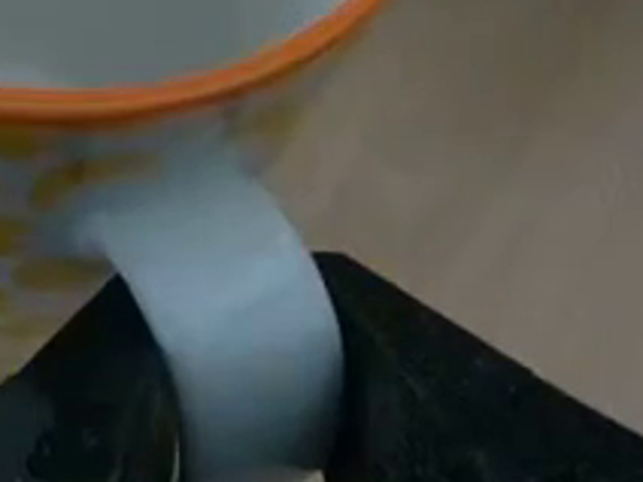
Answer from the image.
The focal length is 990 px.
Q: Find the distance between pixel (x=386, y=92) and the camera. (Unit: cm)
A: 26.7 centimetres.
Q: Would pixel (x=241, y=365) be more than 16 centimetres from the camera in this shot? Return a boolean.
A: False
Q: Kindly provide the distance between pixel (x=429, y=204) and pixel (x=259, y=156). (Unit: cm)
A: 15.7 centimetres.
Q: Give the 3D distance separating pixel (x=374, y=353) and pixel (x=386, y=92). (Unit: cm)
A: 19.0 centimetres.
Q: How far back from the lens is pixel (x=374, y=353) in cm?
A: 8.4 centimetres.
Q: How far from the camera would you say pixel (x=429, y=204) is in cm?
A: 25.7 centimetres.
